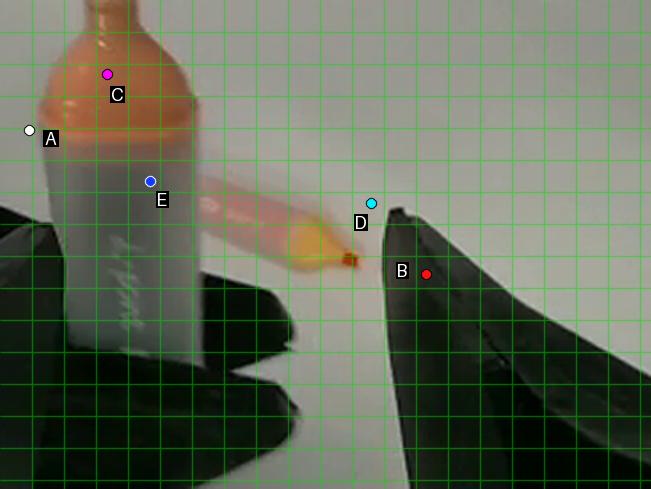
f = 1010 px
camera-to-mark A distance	20.8 in
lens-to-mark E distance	5.7 in
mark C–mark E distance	0.7 in
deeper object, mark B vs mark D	Mark D
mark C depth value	5.3 in
